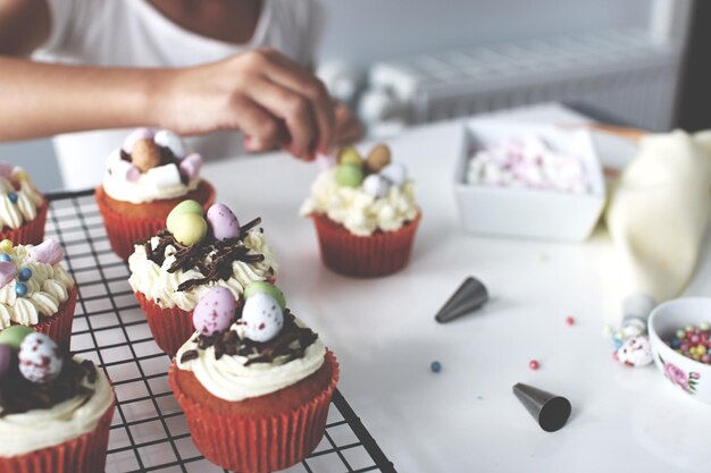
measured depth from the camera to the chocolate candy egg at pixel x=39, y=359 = 588 millimeters
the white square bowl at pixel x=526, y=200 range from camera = 823 millimeters
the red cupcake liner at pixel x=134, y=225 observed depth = 769 millimeters
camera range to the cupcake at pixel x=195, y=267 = 687 millimeters
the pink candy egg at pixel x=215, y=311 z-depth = 628 millimeters
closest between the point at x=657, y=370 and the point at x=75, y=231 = the point at x=657, y=370
